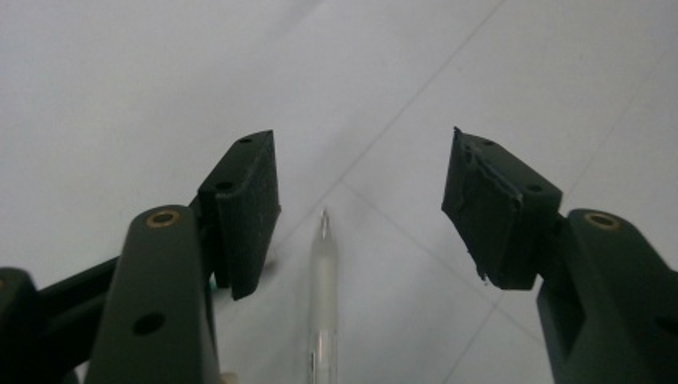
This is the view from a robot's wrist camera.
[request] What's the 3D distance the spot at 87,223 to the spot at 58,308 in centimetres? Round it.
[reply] 12 cm
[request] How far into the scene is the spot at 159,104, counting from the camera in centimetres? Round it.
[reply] 18 cm
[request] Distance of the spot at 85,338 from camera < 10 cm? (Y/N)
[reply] Y
